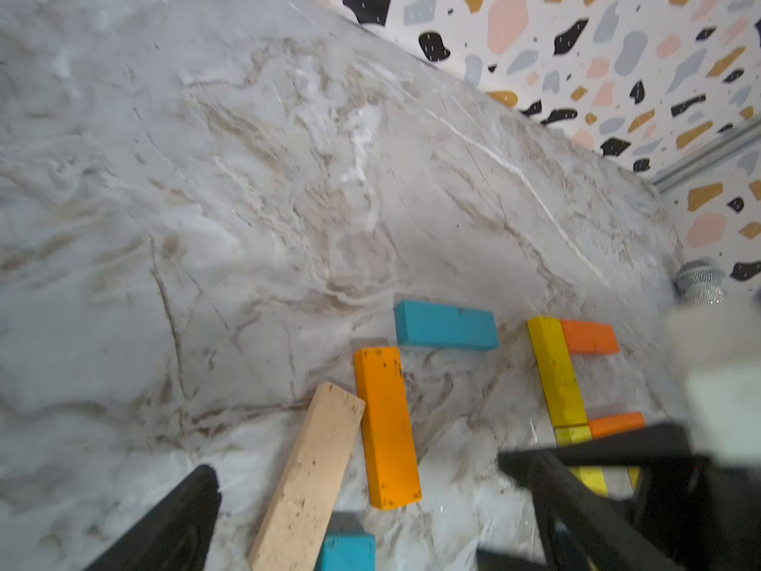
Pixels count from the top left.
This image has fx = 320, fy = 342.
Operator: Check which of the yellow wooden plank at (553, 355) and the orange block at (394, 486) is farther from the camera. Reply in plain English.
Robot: The yellow wooden plank.
